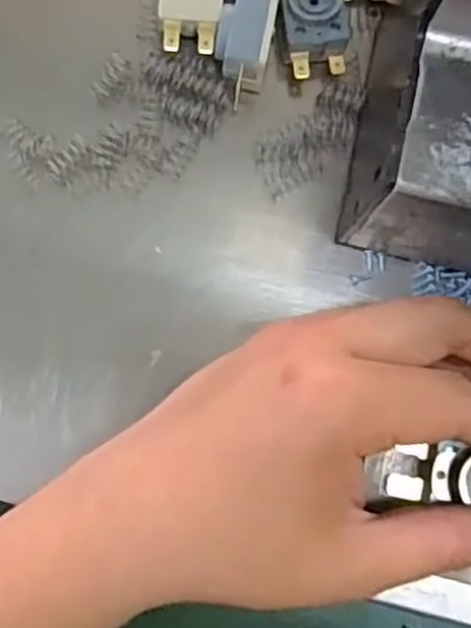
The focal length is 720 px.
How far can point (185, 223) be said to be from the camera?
29.4 cm

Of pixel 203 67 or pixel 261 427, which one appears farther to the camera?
pixel 203 67

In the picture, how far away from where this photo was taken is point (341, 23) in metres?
0.293

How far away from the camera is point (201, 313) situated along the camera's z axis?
0.288m

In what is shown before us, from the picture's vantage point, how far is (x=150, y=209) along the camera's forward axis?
0.293m

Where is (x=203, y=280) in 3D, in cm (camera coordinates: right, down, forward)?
(-1.3, -1.4, 29.1)

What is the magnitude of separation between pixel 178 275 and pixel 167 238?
16 millimetres

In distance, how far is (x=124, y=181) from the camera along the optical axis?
0.291 metres

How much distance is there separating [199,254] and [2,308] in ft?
0.271

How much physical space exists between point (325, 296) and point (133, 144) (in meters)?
0.100

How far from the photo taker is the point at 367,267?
0.967 ft

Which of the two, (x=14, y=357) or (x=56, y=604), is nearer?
(x=56, y=604)

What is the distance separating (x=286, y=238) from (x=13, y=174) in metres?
0.115

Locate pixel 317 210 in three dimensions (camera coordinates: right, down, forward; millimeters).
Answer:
(34, -43, 300)

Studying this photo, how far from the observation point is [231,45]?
28.0 cm

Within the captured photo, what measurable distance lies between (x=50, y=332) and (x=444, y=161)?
0.161 m

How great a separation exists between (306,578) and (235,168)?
15.9 centimetres

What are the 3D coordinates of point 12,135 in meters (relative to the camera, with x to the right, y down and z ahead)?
(-0.092, -0.074, 0.286)

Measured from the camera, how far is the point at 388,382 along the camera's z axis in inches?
8.40

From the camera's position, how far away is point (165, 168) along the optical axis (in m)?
0.293

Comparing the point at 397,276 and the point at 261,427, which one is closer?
the point at 261,427
